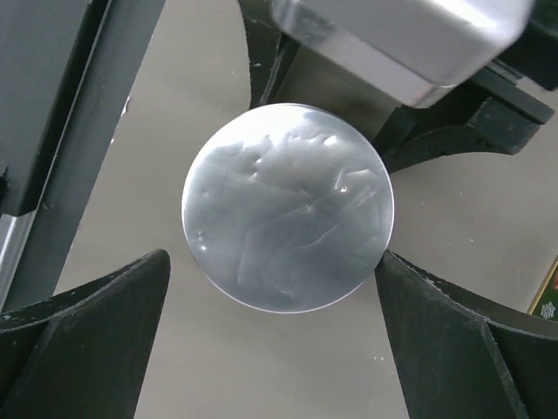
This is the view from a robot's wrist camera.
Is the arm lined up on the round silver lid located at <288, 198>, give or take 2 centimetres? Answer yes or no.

no

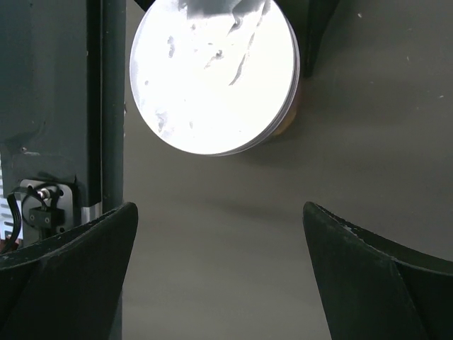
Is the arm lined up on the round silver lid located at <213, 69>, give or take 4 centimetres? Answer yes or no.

no

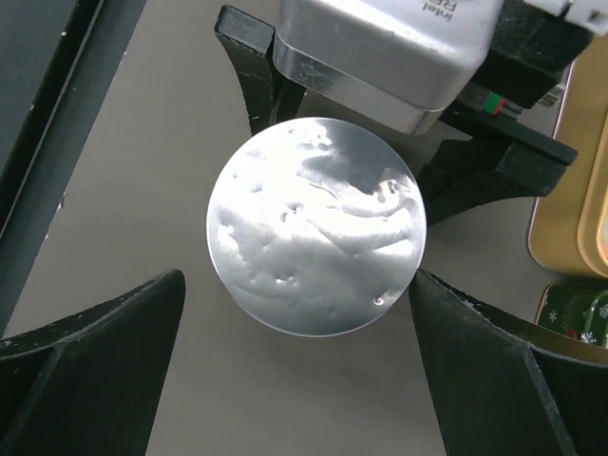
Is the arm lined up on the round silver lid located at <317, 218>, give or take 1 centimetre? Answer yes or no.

no

